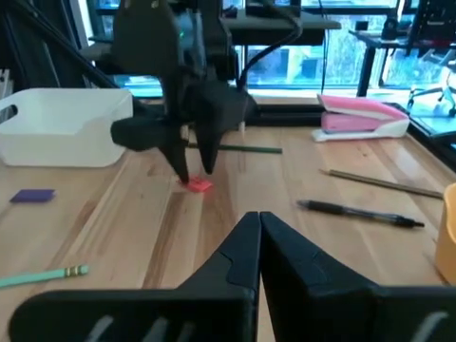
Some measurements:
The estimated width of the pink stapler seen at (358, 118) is 70 mm.
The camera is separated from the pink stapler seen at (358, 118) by 525 mm.
